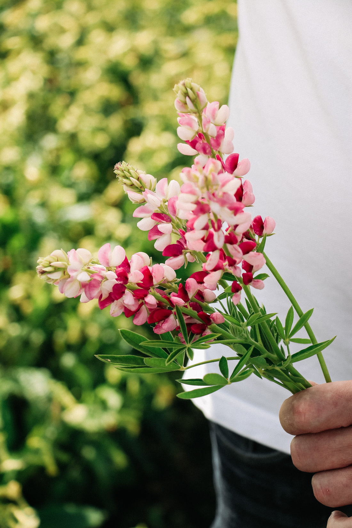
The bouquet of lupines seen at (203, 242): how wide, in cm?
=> About 9 cm across.
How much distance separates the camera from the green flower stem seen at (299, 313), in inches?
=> That's 13 in.
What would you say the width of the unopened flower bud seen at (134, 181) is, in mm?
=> It's about 13 mm across.
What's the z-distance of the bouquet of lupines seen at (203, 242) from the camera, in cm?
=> I'd estimate 29 cm.
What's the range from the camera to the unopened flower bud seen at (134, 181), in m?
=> Roughly 0.31 m.
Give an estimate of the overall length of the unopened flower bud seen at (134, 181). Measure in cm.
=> I'd put the unopened flower bud seen at (134, 181) at 2 cm.
